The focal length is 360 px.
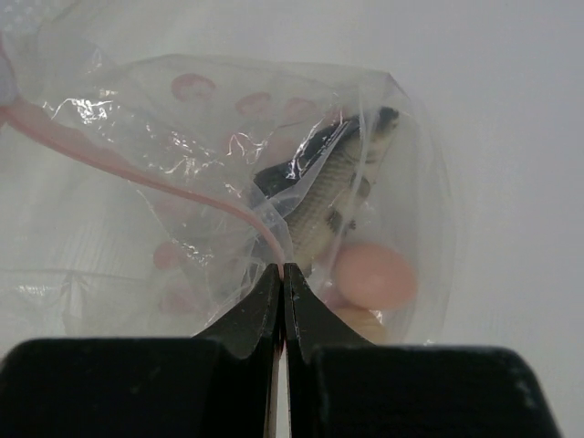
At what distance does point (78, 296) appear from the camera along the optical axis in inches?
10.79

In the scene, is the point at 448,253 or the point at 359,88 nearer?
the point at 448,253

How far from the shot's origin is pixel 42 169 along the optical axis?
0.29 metres

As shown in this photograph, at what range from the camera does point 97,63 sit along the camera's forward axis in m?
0.30

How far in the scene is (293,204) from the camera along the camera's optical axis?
0.927 ft

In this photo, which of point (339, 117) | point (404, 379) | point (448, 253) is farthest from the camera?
point (339, 117)

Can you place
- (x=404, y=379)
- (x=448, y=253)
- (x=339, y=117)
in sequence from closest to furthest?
(x=404, y=379) < (x=448, y=253) < (x=339, y=117)

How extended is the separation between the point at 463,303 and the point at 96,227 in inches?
11.60

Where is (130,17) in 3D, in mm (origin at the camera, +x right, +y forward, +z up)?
(-141, 310, 179)

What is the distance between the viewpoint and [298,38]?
308 mm

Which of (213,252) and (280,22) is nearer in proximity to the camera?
(213,252)

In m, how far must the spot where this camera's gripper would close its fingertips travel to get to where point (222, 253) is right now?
0.14

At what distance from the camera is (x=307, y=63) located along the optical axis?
11.99 inches

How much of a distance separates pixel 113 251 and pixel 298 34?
24.0 cm

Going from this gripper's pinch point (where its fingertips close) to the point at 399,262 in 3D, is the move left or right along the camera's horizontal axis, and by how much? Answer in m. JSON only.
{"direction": "right", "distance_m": 0.087}

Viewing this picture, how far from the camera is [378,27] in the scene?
0.31 meters

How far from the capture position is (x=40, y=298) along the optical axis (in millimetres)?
272

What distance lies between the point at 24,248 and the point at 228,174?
17.1 cm

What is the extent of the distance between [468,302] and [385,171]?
12.1 centimetres

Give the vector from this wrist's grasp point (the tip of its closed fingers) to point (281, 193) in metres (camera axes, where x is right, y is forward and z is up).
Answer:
(-0.005, 0.138, 0.043)

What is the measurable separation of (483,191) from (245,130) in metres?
0.20

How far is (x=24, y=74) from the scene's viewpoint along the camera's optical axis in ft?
0.98

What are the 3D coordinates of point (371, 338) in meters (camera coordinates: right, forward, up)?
(0.060, 0.266, -0.086)

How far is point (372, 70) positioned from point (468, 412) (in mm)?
314

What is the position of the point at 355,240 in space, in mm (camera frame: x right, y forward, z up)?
(51, 288, -15)

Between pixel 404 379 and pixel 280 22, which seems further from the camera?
pixel 280 22

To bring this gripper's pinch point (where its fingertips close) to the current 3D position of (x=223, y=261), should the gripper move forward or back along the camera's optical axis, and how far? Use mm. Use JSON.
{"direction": "forward", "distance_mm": 133}
